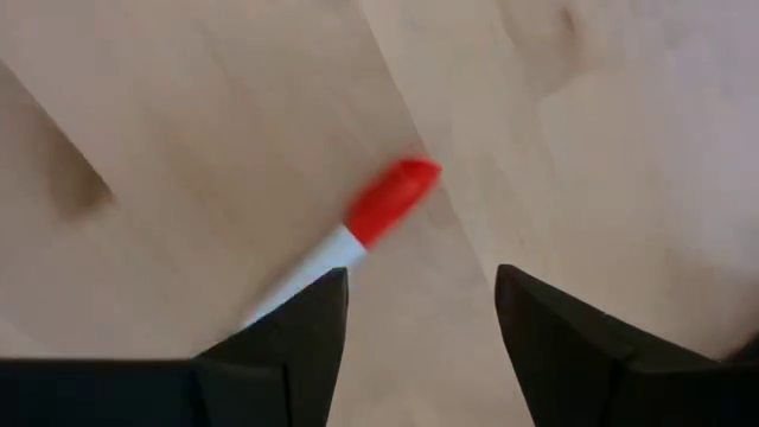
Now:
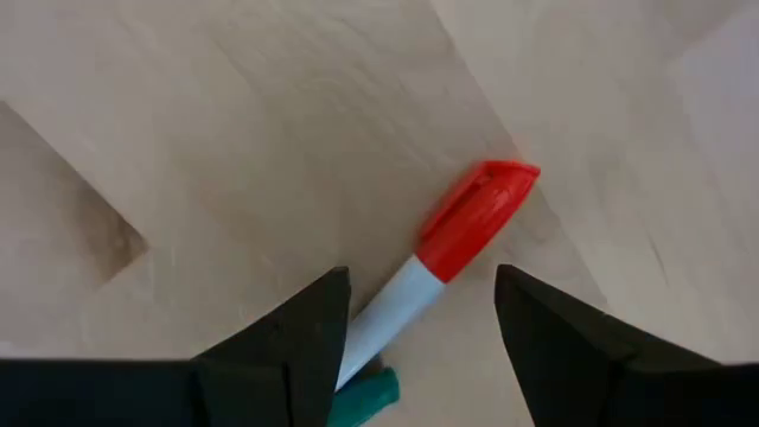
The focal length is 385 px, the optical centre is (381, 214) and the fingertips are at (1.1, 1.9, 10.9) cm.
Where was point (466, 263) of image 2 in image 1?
[382, 232]
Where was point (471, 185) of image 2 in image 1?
[390, 176]
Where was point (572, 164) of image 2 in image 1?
[463, 166]
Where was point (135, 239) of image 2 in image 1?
[104, 191]
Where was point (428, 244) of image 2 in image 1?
[353, 215]
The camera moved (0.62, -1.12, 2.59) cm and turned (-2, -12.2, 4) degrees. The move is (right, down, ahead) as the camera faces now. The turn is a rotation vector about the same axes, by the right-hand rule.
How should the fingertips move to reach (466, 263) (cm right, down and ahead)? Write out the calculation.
Same point in image 1: (382, 232)
Lens distortion: small
Corrected for the turn = (382, 232) rotated by (2, 12.2, -4) degrees = (466, 216)
Shift in y = 216 - 263 = -47 px
Pixels from centre = 216 - 214 = 2 px
Depth = (focal length × move down - pixels from centre × move ahead) / shift = (385 × (-1.12) - 2 × 2.59) / (-47) = (-431.2 - 5.18) / (-47) = -436.38 / (-47) = 9.3 cm
Right of the camera = (x - centre x) × depth / focal length = (466 - 381) × 9.3 / 385 = 2.1 cm
Down from the camera = (y - centre y) × depth / focal length = (263 - 214) × 9.3 / 385 = 1.2 cm
From the fingertips = (right, down, depth) - fingertips = (2.1, 1.2, 9.3) - (1.1, 1.9, 10.9) = (1.0, -0.7, -1.6) cm
Would the fingertips close on that exact spot? maybe
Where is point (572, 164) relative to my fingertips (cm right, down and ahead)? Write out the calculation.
Same point in image 1: (463, 166)
Lens distortion: small
Corrected for the turn = (463, 166) rotated by (2, 12.2, -4) degrees = (550, 139)
Shift in y = 139 - 164 = -25 px
Pixels from centre = 139 - 214 = -75 px
Depth = (focal length × move down - pixels from centre × move ahead) / shift = (385 × (-1.12) - (-75) × 2.59) / (-25) = (-431.2 - (-194.25)) / (-25) = -236.95 / (-25) = 9.5 cm
Right of the camera = (x - centre x) × depth / focal length = (572 - 381) × 9.5 / 385 = 4.7 cm
Down from the camera = (y - centre y) × depth / focal length = (164 - 214) × 9.5 / 385 = -1.2 cm
From the fingertips = (right, down, depth) - fingertips = (4.7, -1.2, 9.5) - (1.1, 1.9, 10.9) = (3.6, -3.1, -1.4) cm
Would the fingertips close on that exact spot? no
